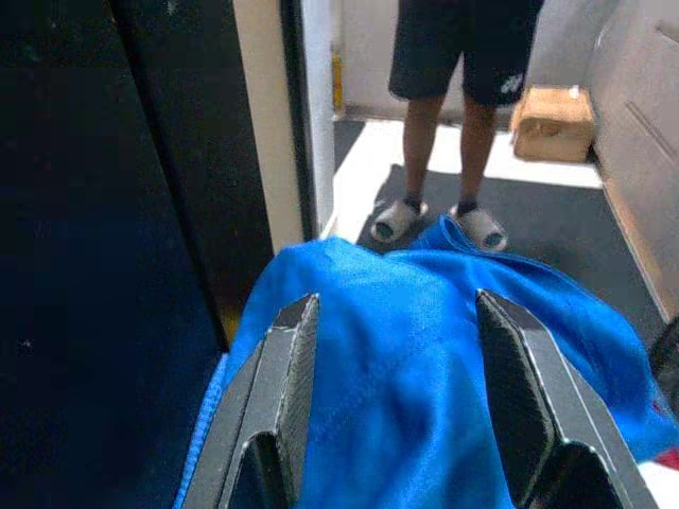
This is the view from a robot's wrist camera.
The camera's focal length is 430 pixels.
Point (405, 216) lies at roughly 52.2 in from the camera.
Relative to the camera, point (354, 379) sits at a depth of 5.1 in.
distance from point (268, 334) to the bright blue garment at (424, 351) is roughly 2.1 in
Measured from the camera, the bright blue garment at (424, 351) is 4.9 in away.
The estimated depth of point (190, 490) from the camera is 2.5 in.
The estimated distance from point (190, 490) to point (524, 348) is 2.5 in.
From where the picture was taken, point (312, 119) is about 39.5 in away.
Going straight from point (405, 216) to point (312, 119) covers 18.3 in.
